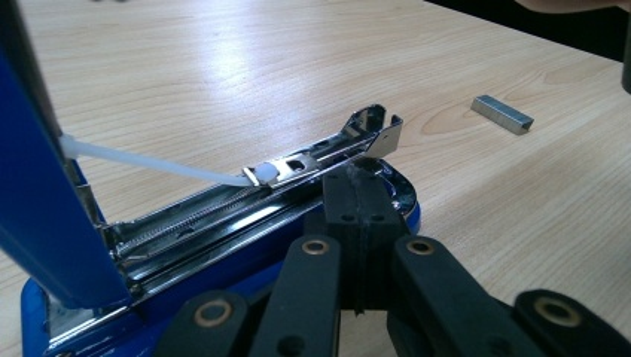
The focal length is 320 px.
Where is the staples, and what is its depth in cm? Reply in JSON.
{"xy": [503, 113], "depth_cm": 19.8}
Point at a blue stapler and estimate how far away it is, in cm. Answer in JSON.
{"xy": [52, 223], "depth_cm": 5.3}
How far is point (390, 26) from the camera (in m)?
0.350
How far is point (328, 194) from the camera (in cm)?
8.9
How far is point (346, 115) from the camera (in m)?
0.202
